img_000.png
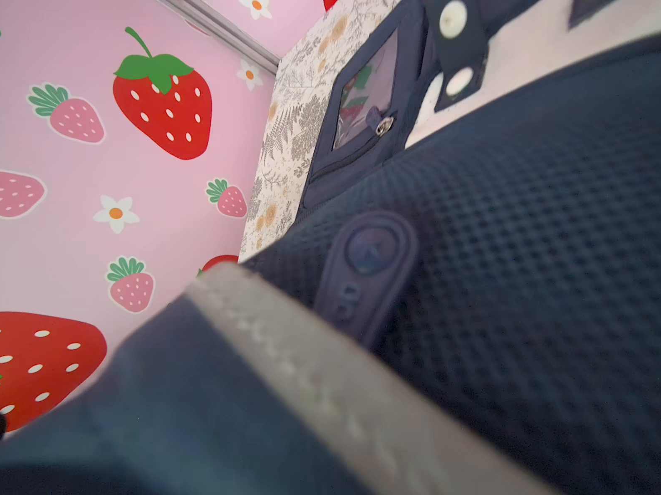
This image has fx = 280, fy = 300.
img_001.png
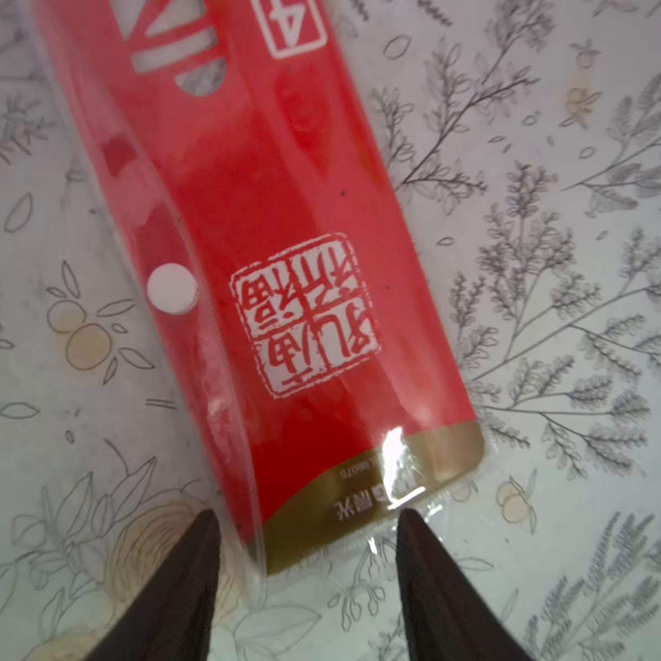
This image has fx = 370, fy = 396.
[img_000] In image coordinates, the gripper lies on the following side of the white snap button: left.
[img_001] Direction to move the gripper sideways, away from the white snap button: right.
